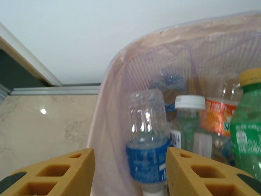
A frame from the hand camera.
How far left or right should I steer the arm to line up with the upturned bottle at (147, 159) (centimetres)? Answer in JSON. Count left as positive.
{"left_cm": -2.2}
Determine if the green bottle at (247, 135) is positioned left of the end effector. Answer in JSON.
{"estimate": false}
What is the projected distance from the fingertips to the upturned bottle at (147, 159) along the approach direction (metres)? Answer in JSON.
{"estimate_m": 0.080}
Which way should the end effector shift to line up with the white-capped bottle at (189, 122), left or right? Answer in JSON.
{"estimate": "right"}
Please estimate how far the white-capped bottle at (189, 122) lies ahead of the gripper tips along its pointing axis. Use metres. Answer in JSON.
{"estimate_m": 0.107}
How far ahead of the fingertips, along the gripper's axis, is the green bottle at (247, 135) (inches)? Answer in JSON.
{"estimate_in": 2.2}
